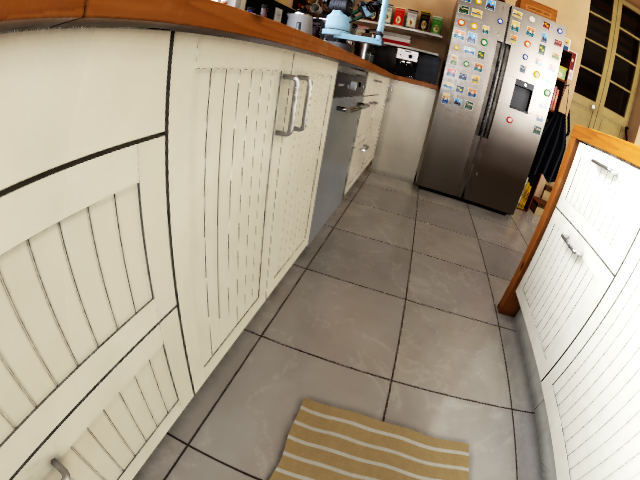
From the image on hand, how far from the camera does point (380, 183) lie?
265.2 centimetres

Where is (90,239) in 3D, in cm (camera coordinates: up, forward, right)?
(0.1, 30.5, -25.8)

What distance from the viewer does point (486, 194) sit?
8.155 feet

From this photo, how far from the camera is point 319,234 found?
5.651 feet

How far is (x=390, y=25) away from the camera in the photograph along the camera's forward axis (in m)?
2.599

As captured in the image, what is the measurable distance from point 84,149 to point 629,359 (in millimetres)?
1022

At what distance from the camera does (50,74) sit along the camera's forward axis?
0.190 meters

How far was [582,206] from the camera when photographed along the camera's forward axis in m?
0.858

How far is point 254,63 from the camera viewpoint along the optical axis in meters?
0.519

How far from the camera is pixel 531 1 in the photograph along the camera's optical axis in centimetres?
172.8

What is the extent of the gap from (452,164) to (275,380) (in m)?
2.241

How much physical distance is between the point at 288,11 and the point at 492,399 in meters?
2.209

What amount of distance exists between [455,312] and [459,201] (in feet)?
5.266

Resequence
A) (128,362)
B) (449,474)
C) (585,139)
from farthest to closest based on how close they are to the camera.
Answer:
(585,139)
(449,474)
(128,362)

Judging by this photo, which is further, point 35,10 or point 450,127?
point 450,127

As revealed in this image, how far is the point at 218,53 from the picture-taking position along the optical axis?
0.414m

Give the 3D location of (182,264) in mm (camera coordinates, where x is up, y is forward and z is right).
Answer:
(-40, 506, -226)

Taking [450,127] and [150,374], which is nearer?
[150,374]

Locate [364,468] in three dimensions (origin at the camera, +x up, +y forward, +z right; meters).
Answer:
(-0.579, 0.684, 0.113)

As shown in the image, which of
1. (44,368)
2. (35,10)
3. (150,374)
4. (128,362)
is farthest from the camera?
(150,374)

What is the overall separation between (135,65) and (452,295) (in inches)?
57.89

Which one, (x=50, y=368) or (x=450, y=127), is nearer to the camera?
(x=50, y=368)

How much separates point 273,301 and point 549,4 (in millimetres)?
3680
